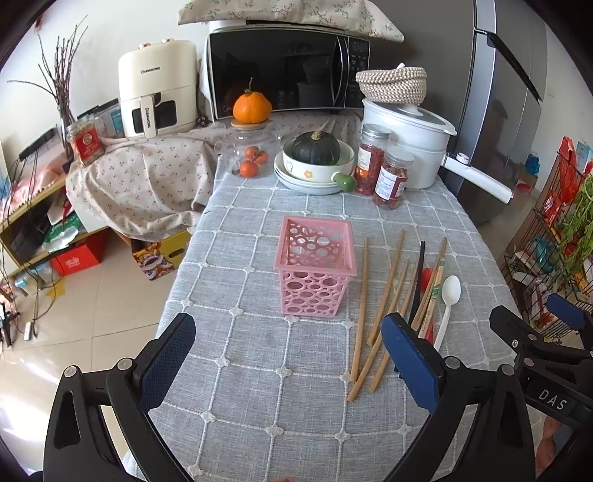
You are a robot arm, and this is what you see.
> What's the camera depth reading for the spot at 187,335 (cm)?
9.5
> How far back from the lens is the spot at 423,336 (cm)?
24.0
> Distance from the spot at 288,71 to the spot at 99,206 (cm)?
63.4
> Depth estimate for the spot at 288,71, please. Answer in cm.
46.5
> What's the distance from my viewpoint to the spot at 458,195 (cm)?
56.6
